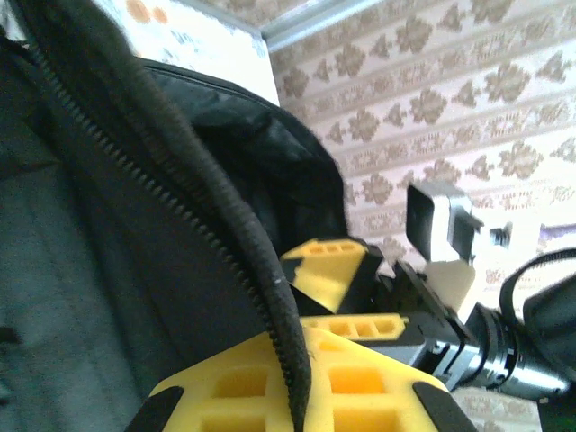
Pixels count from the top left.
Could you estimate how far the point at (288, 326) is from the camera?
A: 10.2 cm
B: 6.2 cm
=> B: 6.2 cm
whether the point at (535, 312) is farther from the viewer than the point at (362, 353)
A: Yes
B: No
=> A: Yes
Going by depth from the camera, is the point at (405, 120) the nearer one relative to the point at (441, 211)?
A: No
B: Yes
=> A: No
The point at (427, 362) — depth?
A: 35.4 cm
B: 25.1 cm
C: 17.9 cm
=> C: 17.9 cm
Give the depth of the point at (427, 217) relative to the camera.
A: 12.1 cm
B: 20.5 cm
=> B: 20.5 cm
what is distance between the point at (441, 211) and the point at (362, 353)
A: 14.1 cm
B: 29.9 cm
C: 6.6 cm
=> A: 14.1 cm
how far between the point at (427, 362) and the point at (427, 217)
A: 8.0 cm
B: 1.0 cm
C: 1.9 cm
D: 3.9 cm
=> A: 8.0 cm
